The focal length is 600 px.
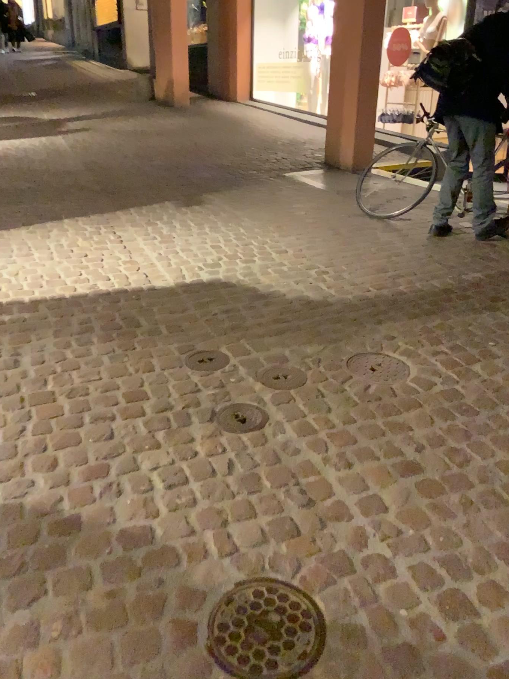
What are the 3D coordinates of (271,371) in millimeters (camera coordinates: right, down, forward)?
(72, 136, 2594)

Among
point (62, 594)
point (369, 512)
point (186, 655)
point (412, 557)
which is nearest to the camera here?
point (186, 655)

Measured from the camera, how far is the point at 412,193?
479 cm

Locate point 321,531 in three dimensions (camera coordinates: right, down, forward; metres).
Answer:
(0.20, 0.56, 1.77)

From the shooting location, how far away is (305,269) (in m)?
3.68

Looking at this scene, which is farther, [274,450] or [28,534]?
[274,450]

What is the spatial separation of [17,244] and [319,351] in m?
2.30

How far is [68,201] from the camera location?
4.72m

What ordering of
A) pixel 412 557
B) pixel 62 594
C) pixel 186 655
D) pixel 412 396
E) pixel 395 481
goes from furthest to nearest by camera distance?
pixel 412 396
pixel 395 481
pixel 412 557
pixel 62 594
pixel 186 655

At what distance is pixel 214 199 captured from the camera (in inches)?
194

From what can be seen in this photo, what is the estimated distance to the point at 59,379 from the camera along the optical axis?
245cm

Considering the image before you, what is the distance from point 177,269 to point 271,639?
2501 mm

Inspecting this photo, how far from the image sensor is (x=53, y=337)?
2.78m

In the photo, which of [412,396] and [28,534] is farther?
[412,396]

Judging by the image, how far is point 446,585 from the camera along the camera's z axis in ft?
5.31

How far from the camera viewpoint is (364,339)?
2.88 metres

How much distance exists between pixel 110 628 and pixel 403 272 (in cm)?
280

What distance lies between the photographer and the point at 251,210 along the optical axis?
4702mm

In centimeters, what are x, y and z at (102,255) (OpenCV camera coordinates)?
(-97, -53, 378)

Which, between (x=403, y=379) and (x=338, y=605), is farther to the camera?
(x=403, y=379)

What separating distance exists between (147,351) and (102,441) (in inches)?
26.6

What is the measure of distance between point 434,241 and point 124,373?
2637 millimetres

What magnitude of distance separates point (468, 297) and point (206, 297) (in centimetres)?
146
